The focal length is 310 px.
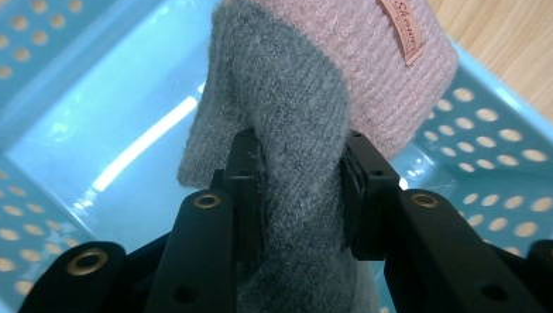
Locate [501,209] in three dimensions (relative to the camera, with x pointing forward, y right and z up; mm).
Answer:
(169, 125, -30)

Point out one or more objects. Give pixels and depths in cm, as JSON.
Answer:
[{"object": "grey-and-pink sock", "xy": [316, 109], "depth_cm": 9.2}]

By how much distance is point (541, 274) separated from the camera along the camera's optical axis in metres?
0.059

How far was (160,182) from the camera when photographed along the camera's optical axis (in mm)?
206

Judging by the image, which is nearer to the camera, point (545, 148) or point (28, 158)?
point (545, 148)

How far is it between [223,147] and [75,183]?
0.139m

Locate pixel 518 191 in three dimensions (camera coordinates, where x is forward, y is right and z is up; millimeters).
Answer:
(166, 132, -19)

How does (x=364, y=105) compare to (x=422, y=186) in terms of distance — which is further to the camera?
(x=422, y=186)

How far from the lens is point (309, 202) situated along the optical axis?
8.7cm

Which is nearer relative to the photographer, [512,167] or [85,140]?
[512,167]

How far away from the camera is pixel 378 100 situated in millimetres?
112

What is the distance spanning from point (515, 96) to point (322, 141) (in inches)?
4.27

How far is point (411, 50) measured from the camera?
11.1cm

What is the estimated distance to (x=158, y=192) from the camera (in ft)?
0.673

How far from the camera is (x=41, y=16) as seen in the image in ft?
0.593

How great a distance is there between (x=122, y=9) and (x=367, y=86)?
0.624 feet

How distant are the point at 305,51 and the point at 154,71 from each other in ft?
0.501

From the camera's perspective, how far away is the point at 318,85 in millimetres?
93
